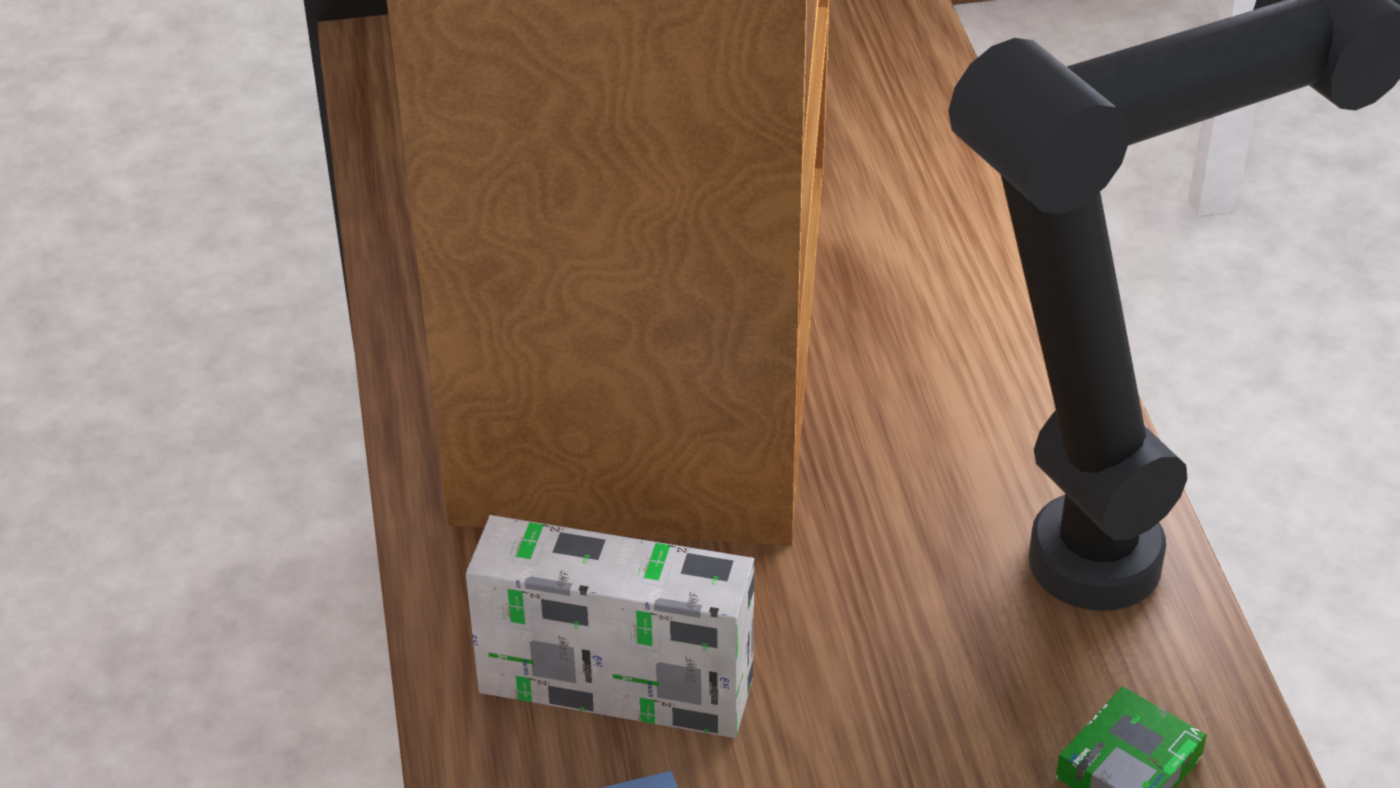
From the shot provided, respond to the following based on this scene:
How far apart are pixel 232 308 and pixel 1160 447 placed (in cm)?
180.2

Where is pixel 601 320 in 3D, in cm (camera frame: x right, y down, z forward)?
(-7.2, -5.4, 171.1)

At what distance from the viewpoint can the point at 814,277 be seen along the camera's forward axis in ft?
6.879

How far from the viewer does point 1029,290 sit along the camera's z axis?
1.589m

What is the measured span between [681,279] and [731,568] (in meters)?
0.209

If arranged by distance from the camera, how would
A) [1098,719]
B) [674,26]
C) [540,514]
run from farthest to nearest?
[540,514]
[1098,719]
[674,26]

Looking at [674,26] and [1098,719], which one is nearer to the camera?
[674,26]

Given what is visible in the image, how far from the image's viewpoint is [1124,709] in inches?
66.63

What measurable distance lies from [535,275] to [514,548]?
19.7cm

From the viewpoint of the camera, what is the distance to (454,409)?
178.5 centimetres

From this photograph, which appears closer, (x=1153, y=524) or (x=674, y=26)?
(x=674, y=26)

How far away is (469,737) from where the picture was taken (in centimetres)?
171.4

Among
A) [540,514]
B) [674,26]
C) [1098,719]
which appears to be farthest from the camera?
[540,514]

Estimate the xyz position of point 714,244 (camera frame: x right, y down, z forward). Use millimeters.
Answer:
(10, -105, 1653)

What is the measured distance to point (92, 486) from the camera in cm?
297.3

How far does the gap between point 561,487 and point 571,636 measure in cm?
18.7

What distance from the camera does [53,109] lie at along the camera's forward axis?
3.576 meters

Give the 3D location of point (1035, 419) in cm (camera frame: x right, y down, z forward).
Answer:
(28.0, 2.1, 195.8)

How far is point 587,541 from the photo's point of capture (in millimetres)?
1677

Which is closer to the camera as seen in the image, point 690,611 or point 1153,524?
point 690,611

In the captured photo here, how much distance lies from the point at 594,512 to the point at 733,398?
0.170m

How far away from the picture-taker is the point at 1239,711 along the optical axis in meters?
1.725

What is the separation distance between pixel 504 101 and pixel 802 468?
1.551ft
